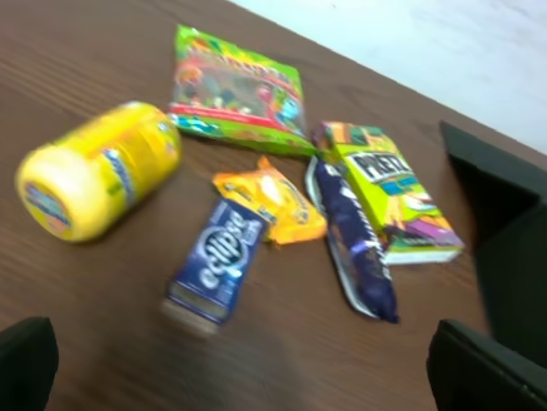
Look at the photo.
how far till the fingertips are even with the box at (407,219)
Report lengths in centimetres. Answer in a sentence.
Along the gripper's pointing direction, the box at (407,219) lies ahead of the fingertips by 21.2 centimetres.
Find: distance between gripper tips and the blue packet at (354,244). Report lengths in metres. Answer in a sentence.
The Euclidean distance from the gripper fingertips to the blue packet at (354,244) is 0.224 metres.
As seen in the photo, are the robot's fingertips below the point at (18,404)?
No.
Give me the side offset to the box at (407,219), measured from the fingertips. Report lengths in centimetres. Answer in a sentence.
The side offset from the fingertips to the box at (407,219) works out to 13.4 centimetres to the right.
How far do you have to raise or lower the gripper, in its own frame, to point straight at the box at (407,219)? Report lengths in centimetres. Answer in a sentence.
The up/down offset of the box at (407,219) from the tool axis, in the tool frame, is 8.8 centimetres down.
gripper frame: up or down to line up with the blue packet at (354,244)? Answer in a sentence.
For pointing at the blue packet at (354,244), the required vertical shift in the gripper frame is down.
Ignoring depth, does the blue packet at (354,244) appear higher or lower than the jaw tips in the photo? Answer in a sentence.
In the photo, the blue packet at (354,244) appears higher than the jaw tips.
